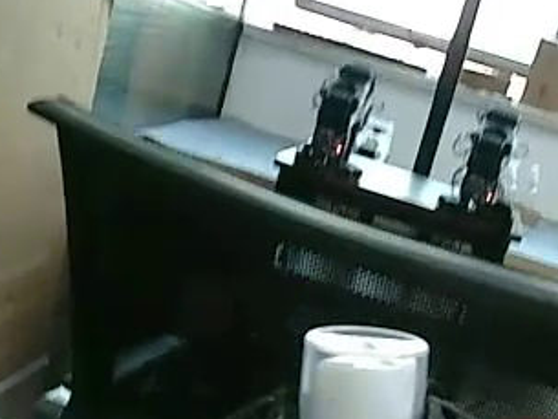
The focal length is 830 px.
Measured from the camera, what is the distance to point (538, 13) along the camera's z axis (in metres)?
2.256

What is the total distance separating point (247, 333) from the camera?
67.1cm

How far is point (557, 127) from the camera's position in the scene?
7.052 feet

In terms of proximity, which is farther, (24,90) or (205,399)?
(24,90)

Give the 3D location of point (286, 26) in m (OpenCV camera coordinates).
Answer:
(0.023, -0.512, 2.390)

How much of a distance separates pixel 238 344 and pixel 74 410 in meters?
0.181

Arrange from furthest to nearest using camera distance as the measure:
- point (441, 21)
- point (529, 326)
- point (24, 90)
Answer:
point (441, 21)
point (24, 90)
point (529, 326)

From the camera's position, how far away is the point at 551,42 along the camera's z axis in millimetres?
2168

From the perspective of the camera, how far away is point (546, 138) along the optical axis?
216.4cm

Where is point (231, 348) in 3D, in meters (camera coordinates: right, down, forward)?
(-0.039, 0.114, 0.680)

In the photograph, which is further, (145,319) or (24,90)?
(24,90)

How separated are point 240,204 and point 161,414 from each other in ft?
0.697

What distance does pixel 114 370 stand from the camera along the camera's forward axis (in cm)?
72.7

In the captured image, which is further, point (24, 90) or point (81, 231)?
point (24, 90)

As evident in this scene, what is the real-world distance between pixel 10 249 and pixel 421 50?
140.1 cm

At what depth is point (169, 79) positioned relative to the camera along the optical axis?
6.378 ft

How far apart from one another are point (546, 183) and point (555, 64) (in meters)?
0.309

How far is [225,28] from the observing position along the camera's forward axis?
2218mm

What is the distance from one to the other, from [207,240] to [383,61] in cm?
171.9

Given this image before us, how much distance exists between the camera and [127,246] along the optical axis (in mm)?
678

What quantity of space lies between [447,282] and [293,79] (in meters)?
1.786

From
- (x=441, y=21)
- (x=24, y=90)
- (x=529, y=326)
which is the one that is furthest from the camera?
(x=441, y=21)

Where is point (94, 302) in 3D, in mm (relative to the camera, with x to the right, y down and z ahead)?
(-154, 79, 710)
